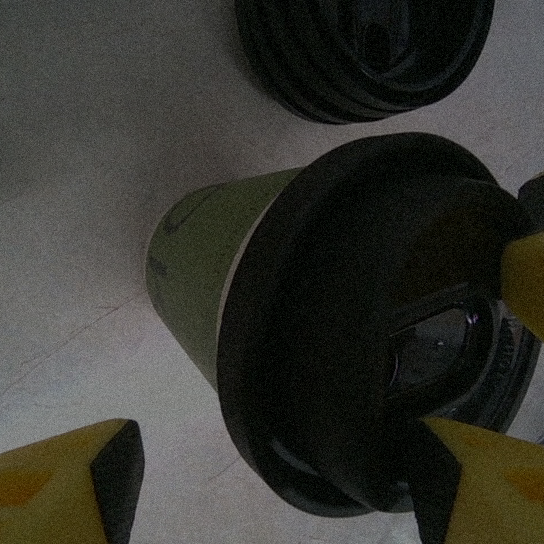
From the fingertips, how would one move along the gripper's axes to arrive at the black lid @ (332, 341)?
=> Looks like 1.0 centimetres to the right, 3.0 centimetres up and 0.7 centimetres back.
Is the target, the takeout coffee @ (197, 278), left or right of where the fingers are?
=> Should be left.
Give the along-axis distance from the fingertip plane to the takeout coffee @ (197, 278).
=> It's 2.9 centimetres.
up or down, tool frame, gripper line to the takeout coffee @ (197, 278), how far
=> Go 2.4 centimetres up.
